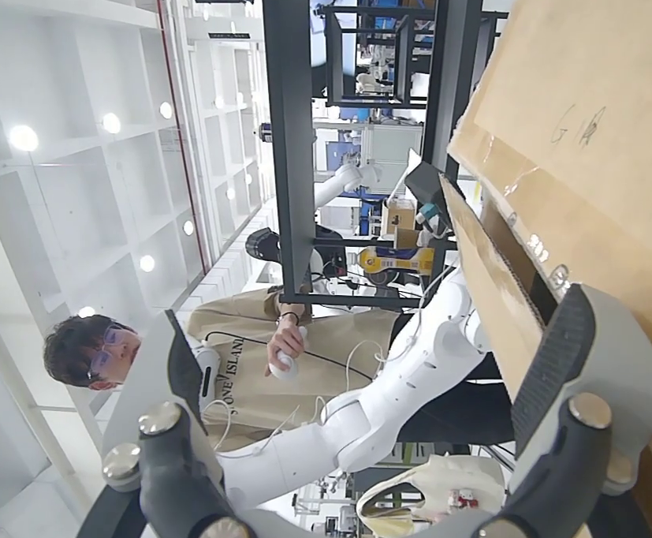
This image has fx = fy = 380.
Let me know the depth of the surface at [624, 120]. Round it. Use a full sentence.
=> In this image, the depth of the surface at [624, 120] is roughly 11 cm.
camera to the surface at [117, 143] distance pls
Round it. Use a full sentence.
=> The surface at [117, 143] sits 447 cm from the camera.
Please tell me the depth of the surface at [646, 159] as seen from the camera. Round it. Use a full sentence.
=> Along the camera's viewing axis, the surface at [646, 159] is 10 cm out.
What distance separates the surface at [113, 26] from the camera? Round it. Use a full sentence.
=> From where the picture was taken, the surface at [113, 26] is about 428 cm away.
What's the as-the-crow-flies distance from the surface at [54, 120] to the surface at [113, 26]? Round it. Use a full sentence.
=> The vector from the surface at [54, 120] to the surface at [113, 26] has a length of 130 cm.
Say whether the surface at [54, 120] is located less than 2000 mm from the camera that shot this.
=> no
